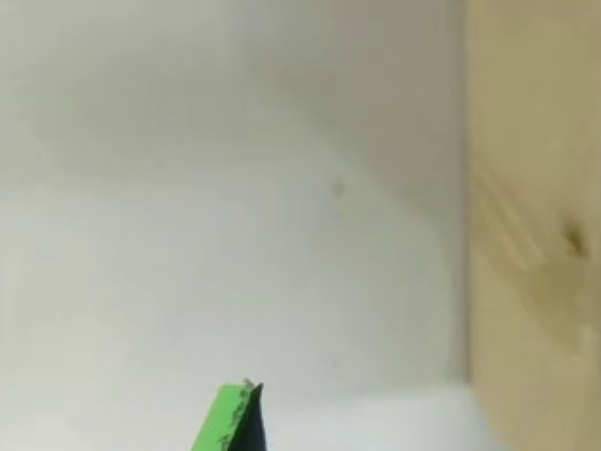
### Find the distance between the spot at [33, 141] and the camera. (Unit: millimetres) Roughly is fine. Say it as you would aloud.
two hundred forty-nine millimetres

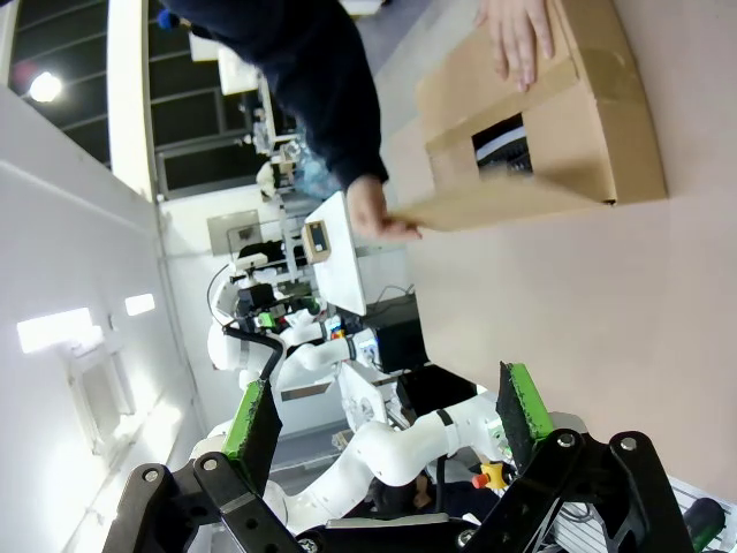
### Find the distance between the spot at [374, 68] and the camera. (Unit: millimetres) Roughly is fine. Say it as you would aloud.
two thousand eight hundred forty-six millimetres

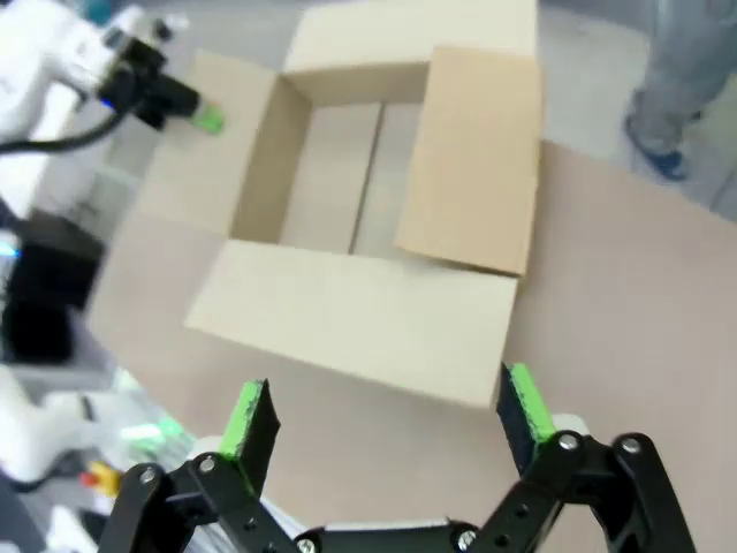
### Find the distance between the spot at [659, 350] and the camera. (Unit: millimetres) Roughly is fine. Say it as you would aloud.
three hundred ninety-two millimetres

